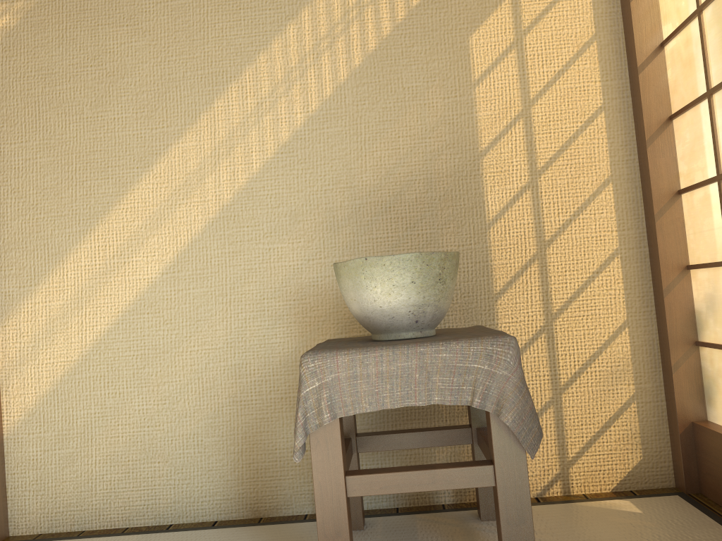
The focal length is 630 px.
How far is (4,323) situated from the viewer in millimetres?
2246

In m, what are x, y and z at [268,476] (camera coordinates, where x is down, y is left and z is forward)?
(0.72, 0.32, 2.17)

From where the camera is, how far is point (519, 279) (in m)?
2.16

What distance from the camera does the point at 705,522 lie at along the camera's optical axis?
1757 millimetres

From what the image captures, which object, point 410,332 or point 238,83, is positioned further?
point 238,83

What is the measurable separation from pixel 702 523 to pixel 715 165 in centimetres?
102

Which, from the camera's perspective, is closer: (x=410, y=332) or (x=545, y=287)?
(x=410, y=332)

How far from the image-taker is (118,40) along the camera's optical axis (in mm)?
2271

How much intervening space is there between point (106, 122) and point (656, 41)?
1.93 meters

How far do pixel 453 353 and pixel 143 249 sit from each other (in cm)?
127

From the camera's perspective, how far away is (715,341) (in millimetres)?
1931

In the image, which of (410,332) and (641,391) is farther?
(641,391)

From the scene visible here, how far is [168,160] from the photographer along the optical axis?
2.24m

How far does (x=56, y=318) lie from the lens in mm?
2235

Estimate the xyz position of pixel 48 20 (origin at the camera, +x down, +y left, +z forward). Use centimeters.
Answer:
(-92, 114, 229)

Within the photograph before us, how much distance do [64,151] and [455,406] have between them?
1.66m

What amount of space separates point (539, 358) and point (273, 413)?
94 centimetres

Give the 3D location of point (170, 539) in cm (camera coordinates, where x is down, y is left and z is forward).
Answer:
(86, 61, 200)

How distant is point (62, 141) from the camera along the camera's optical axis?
89.2 inches

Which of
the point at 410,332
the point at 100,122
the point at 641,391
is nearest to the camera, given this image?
the point at 410,332

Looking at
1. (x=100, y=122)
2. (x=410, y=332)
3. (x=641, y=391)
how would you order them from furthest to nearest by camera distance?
1. (x=100, y=122)
2. (x=641, y=391)
3. (x=410, y=332)

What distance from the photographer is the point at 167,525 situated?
2.18m

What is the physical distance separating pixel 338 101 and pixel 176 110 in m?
0.59
